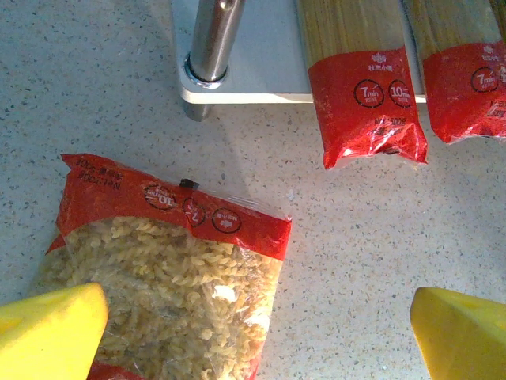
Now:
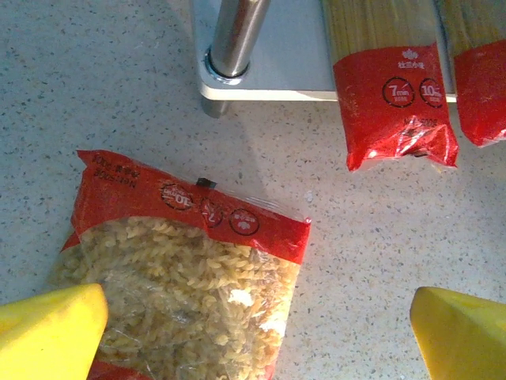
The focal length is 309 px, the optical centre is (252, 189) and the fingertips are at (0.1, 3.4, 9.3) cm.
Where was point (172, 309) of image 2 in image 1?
[157, 306]
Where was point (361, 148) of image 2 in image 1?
[336, 147]
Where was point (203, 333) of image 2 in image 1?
[188, 328]
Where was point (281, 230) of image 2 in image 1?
[262, 228]
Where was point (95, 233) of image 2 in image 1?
[80, 235]
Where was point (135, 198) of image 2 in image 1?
[119, 199]
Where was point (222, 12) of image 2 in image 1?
[198, 20]
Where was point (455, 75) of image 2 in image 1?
[423, 77]
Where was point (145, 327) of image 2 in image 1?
[131, 325]
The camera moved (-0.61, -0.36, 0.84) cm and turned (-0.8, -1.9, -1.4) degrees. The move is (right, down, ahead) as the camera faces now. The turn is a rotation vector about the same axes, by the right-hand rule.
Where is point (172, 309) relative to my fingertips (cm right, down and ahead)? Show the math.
In image 1: (157, 306)
Lens distortion: small
Without the rotation = (157, 306) rotated by (0.8, 1.9, 1.4) degrees = (166, 298)
Disparity in y = 298 - 309 = -11 px
Pixels from centre = 298 - 189 = 109 px
Depth = (focal length × move down - pixels from centre × move ahead) / disparity = (309 × (-0.36) - 109 × 0.84) / (-11) = (-111.24 - 91.56) / (-11) = -202.8 / (-11) = 18.4 cm
Right of the camera = (x - centre x) × depth / focal length = (172 - 252) × 18.4 / 309 = -4.8 cm
Down from the camera = (y - centre y) × depth / focal length = (309 - 189) × 18.4 / 309 = 7.1 cm
From the fingertips = (right, down, depth) - fingertips = (-4.8, 7.1, 18.4) - (0.1, 3.4, 9.3) = (-4.9, 3.7, 9.1) cm
If I closed now, would that point be between the fingertips? no
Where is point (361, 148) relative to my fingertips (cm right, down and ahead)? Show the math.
In image 1: (336, 147)
Lens distortion: small
Without the rotation = (336, 147) rotated by (0.8, 1.9, 1.4) degrees = (348, 144)
Disparity in x = 348 - 361 = -13 px
Pixels from centre = 348 - 252 = 96 px
Depth = (focal length × move right - pixels from centre × move ahead) / disparity = (309 × (-0.61) - 96 × 0.84) / (-13) = (-188.49 - 80.64) / (-13) = -269.13 / (-13) = 20.7 cm
Right of the camera = (x - centre x) × depth / focal length = (361 - 252) × 20.7 / 309 = 7.3 cm
Down from the camera = (y - centre y) × depth / focal length = (148 - 189) × 20.7 / 309 = -2.7 cm
From the fingertips = (right, down, depth) - fingertips = (7.3, -2.7, 20.7) - (0.1, 3.4, 9.3) = (7.2, -6.1, 11.4) cm
If I closed now, would that point be between the fingertips? no
